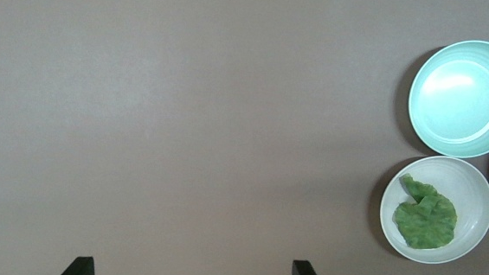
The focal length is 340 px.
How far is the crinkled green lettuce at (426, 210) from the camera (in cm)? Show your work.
Actual size: about 12.0 cm
Opposite edges: (419, 248), (431, 185)
Apparent size = sqrt((431 - 419)^2 + (248 - 185)^2) = 64 px
Distance from the camera = focal length * actual size / apparent size = 340 * 12.0 / 64 = 63.8 cm
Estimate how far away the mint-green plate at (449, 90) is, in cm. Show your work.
Actual size: about 18.6 cm
Opposite edges: (448, 46), (448, 155)
Apparent size = 155 - 46 = 109 px
Distance from the camera = focal length * actual size / apparent size = 340 * 18.6 / 109 = 58.0 cm
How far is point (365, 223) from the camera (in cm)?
62.1
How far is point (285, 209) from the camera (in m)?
0.62
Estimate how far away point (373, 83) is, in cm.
59.0
